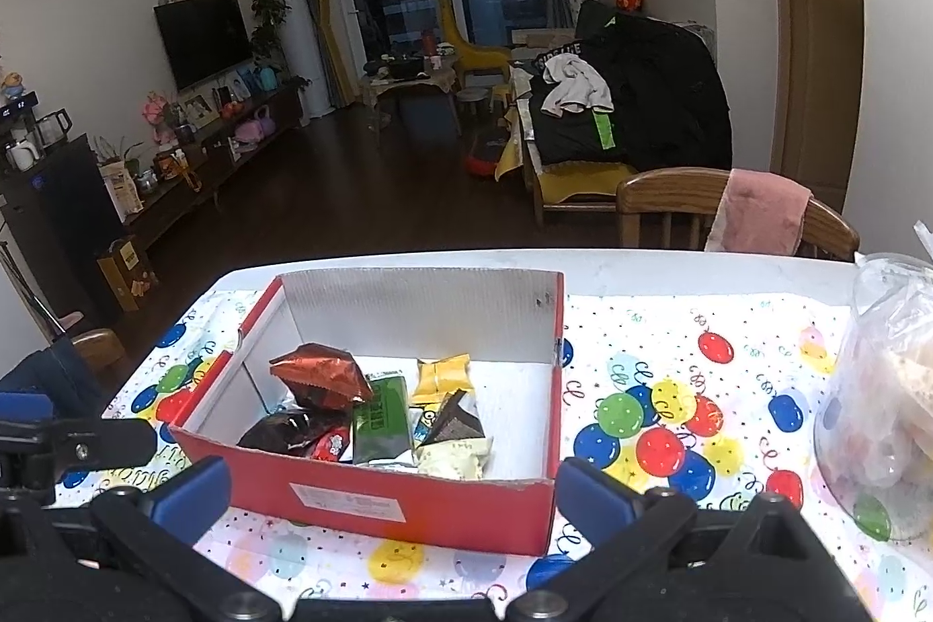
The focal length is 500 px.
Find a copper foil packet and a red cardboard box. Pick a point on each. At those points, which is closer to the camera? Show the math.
Copper foil packet: pixel (322, 376), depth ≈ 40.3 cm
Red cardboard box: pixel (393, 319), depth ≈ 50.0 cm
Compare the depths: 40.3 < 50.0
Answer: copper foil packet
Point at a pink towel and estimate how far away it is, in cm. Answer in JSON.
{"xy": [763, 209], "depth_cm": 64.3}
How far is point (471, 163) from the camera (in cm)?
263.0
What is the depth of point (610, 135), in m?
1.669
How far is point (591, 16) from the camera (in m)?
3.184
